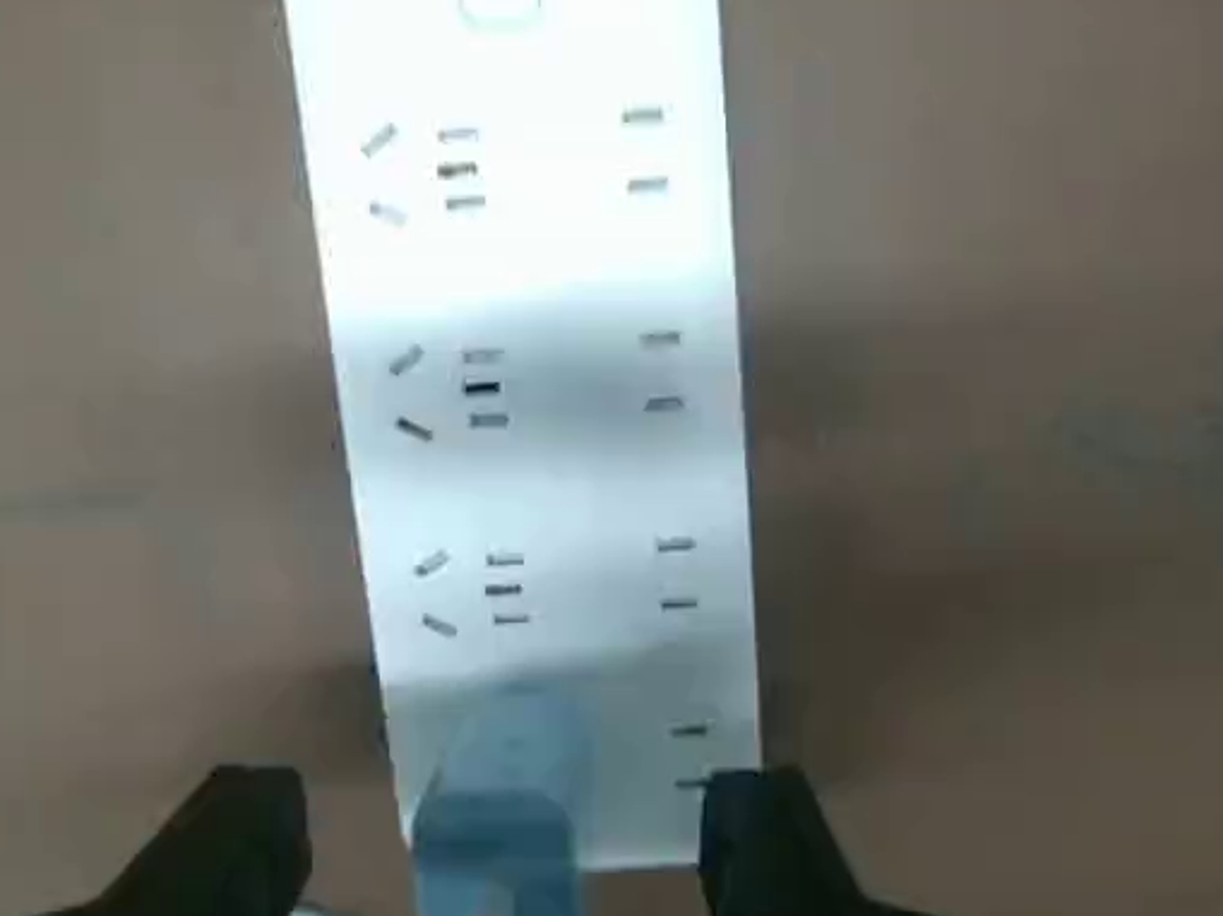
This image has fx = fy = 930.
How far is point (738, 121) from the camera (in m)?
0.193
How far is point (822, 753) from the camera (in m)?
0.225
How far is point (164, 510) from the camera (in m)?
0.211
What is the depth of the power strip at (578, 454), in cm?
18.7
